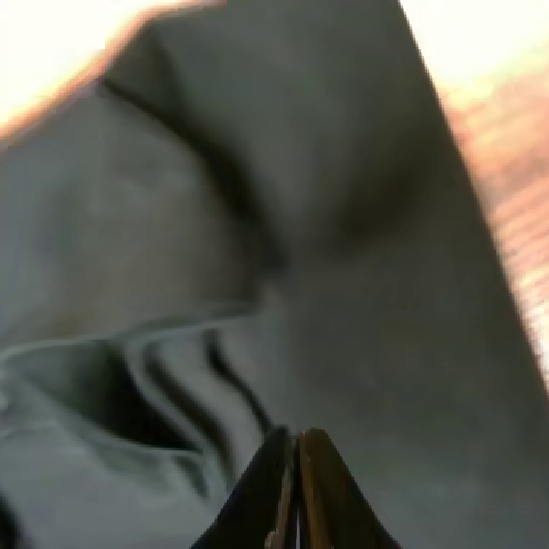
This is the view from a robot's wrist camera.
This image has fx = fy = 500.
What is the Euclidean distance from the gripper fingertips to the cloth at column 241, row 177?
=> 9.2 cm
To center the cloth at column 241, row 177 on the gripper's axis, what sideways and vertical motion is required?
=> left by 1.8 cm, up by 3.3 cm
